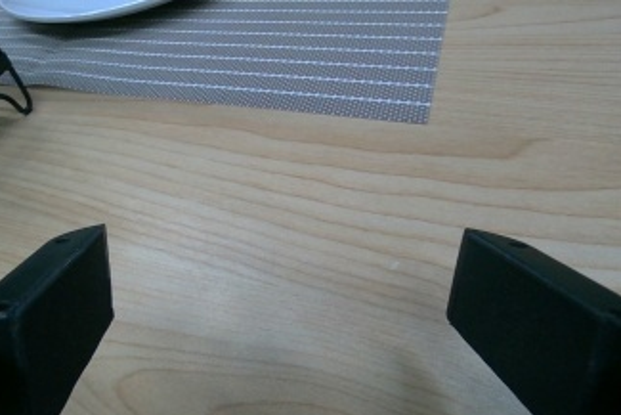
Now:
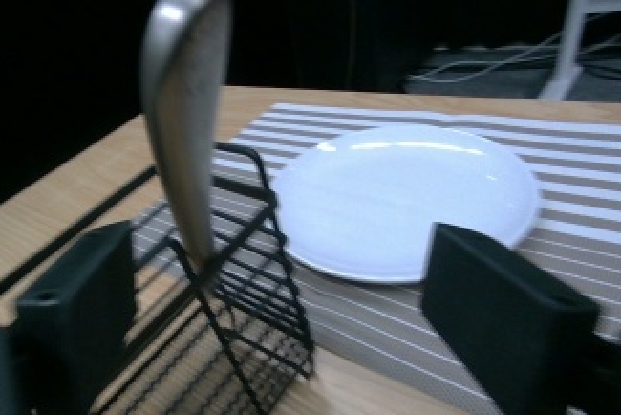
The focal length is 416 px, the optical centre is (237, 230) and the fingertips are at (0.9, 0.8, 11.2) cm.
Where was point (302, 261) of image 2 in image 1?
[18, 15]
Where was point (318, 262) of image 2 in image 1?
[32, 13]
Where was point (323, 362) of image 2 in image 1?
[45, 99]
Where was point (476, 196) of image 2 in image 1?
out of view
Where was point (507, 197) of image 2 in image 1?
out of view
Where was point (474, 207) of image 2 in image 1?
out of view
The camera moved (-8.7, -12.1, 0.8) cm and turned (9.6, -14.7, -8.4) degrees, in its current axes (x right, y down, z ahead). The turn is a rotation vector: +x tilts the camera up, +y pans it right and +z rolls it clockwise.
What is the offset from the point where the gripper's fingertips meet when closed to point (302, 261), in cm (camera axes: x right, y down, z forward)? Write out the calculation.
Same point in image 1: (18, 15)
Lens distortion: small
Without the rotation = (18, 15) rotated by (-9.6, 14.7, 8.4) degrees = (173, 93)
Shift in y = 93 - 261 = -168 px
Pixels from centre = 93 - 230 = -137 px
Depth = (focal length * move down - pixels from centre * move ahead) / shift = (416 * (-12.1) - (-137) * 0.8) / (-168) = (-5033.6 - (-109.6)) / (-168) = -4924 / (-168) = 29.3 cm
Right of the camera = (x - centre x) * depth / focal length = (302 - 237) * 29.3 / 416 = 4.6 cm
Down from the camera = (y - centre y) * depth / focal length = (261 - 230) * 29.3 / 416 = 2.2 cm
Offset = (right, down, depth) - fingertips = (4.6, 2.2, 29.3) - (0.9, 0.8, 11.2) = (3.7, 1.4, 18.1) cm
Between the fingers? no
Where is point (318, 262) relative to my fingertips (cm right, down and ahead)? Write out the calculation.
Same point in image 1: (32, 13)
Lens distortion: small
Without the rotation = (32, 13) rotated by (-9.6, 14.7, 8.4) degrees = (185, 91)
Shift in y = 91 - 262 = -171 px
Pixels from centre = 91 - 230 = -139 px
Depth = (focal length * move down - pixels from centre * move ahead) / shift = (416 * (-12.1) - (-139) * 0.8) / (-171) = (-5033.6 - (-111.2)) / (-171) = -4922.4 / (-171) = 28.8 cm
Right of the camera = (x - centre x) * depth / focal length = (318 - 237) * 28.8 / 416 = 5.6 cm
Down from the camera = (y - centre y) * depth / focal length = (262 - 230) * 28.8 / 416 = 2.2 cm
Offset = (right, down, depth) - fingertips = (5.6, 2.2, 28.8) - (0.9, 0.8, 11.2) = (4.7, 1.4, 17.6) cm
Between the fingers? no
